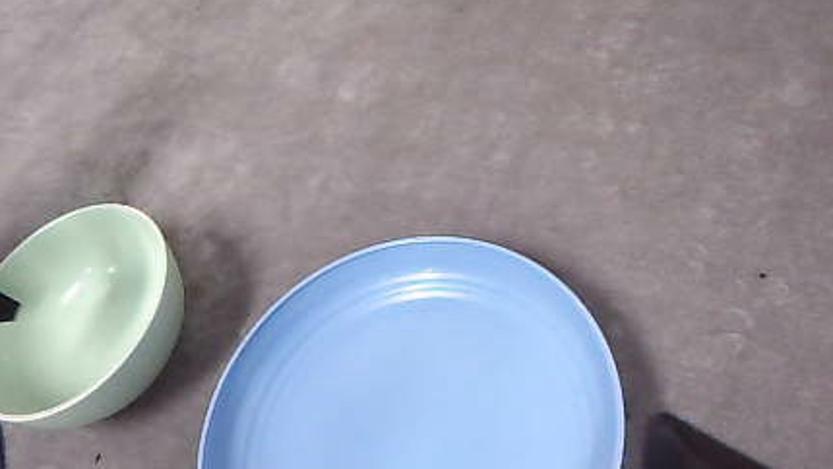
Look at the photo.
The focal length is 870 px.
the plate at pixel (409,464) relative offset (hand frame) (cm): right 3.9 / down 17.1 / forward 23.0
